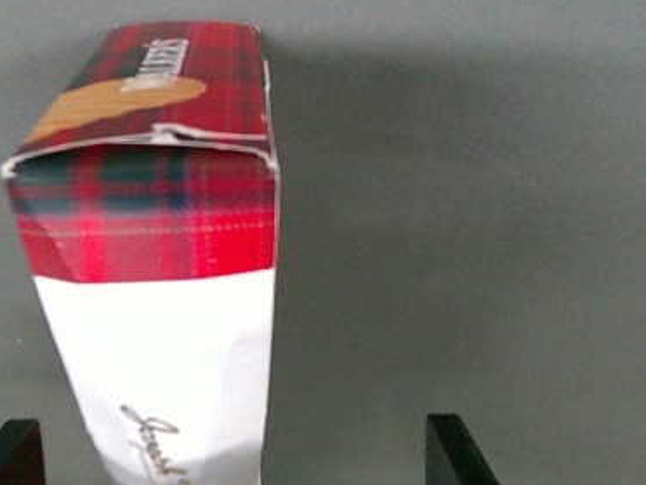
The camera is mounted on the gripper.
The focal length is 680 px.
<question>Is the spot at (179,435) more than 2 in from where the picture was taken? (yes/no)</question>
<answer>yes</answer>
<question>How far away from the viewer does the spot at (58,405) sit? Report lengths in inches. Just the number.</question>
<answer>9.4</answer>
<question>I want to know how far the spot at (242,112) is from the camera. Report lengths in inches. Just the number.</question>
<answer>4.4</answer>
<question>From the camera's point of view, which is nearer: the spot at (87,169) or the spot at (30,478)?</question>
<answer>spot at (87,169)</answer>
